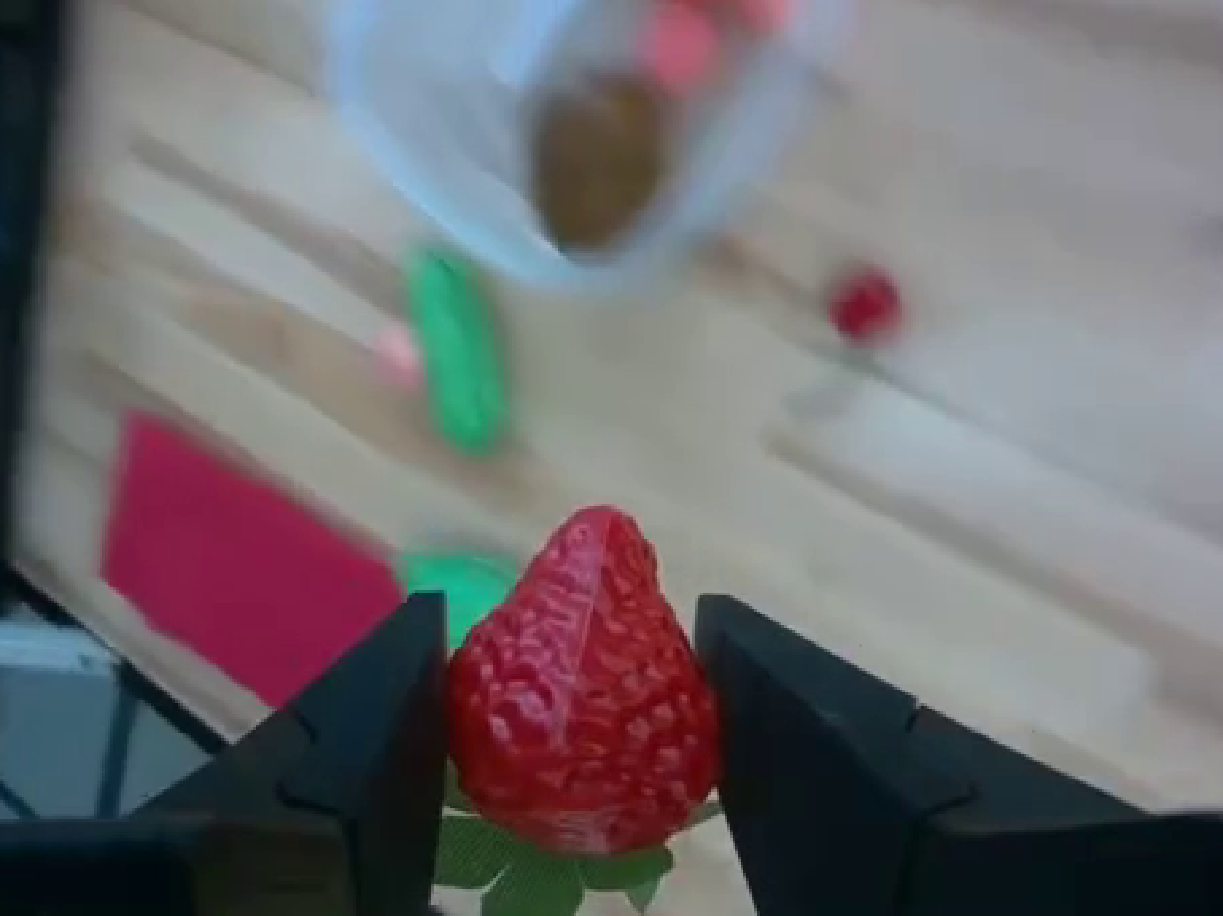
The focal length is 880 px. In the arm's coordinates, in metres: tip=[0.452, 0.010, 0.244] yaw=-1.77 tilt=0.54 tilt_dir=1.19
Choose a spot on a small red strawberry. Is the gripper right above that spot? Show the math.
Small red strawberry: pixel (583, 712)
Where the gripper would land: (595, 635)
Gap right in the image ≈ 0.006 m
Gap up in the image ≈ -0.001 m
Image right, in the arm's axes = (cos(yaw), sin(yaw)) = (cos(-1.77), sin(-1.77)) = (-0.198, -0.980)
Image up, in the arm's axes = (-sin(yaw), cos(yaw)) = (0.980, -0.198)
Move = gap right × image right + gap up × image up = 0.006 × (-0.198, -0.980) + (-0.001) × (0.980, -0.198) = (-0.002, -0.006) m
New position = tip + move = (0.452, 0.010) + (-0.002, -0.006) = (0.450, 0.004) m
Distance to move = √((-0.002)² + (-0.006)²) = 0.006 m
Lined up (within 0.02 m)? 0.006 < 0.02, so yes
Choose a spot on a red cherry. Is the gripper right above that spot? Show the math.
Red cherry: pixel (866, 300)
Where the gripper would land: (595, 635)
Gap right in the image ≈ -0.007 m, after correcting for the viewing angle (in raw pixels, the point is right of the landing spot)
Gap up in the image ≈ 0.031 m
Image right, in the arm's axes = (cos(yaw), sin(yaw)) = (cos(-1.77), sin(-1.77)) = (-0.198, -0.980)
Image up, in the arm's axes = (-sin(yaw), cos(yaw)) = (0.980, -0.198)
Move = gap right × image right + gap up × image up = -0.007 × (-0.198, -0.980) + 0.031 × (0.980, -0.198) = (0.032, 0.001) m
New position = tip + move = (0.452, 0.010) + (0.032, 0.001) = (0.484, 0.011) m
Distance to move = √(0.032² + 0.001²) = 0.032 m
Lined up (within 0.02 m)? 0.032 ≥ 0.02, so no
